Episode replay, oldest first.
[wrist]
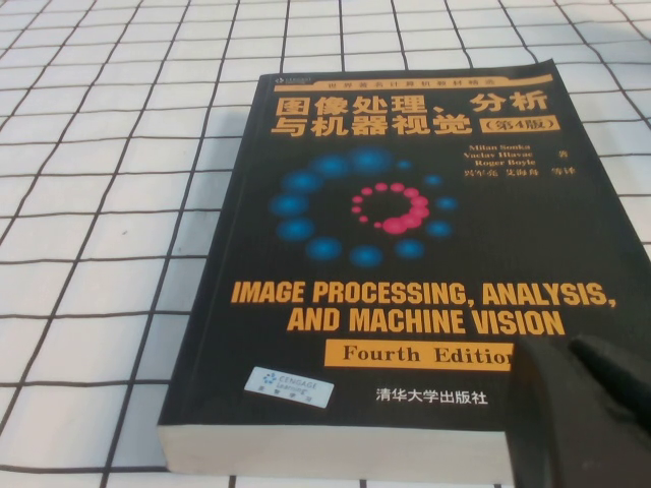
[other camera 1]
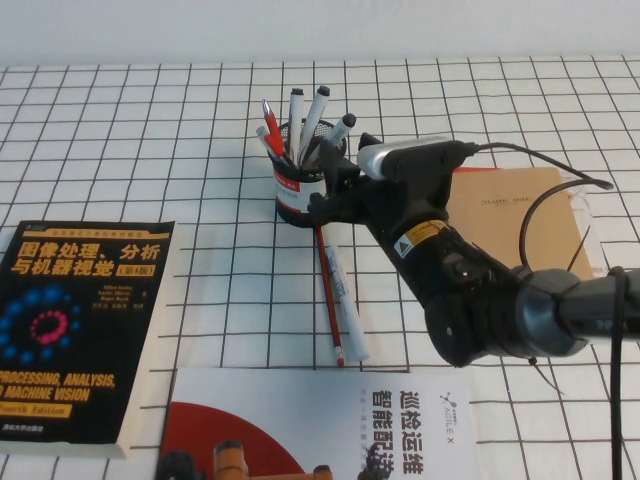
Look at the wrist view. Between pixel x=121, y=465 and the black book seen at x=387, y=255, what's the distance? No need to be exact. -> About 14 cm apart.
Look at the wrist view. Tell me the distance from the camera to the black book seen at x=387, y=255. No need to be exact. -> Around 28 cm.
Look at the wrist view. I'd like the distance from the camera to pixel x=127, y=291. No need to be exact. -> Looks like 33 cm.
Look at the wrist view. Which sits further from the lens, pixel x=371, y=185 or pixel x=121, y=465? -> My answer is pixel x=371, y=185.
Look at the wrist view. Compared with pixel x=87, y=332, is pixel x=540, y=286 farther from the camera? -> no
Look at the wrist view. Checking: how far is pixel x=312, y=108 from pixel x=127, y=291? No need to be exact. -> My estimate is 16 cm.
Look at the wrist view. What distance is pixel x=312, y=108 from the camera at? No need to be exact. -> Roughly 39 cm.
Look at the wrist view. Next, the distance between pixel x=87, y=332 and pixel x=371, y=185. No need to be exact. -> 16 cm or so.
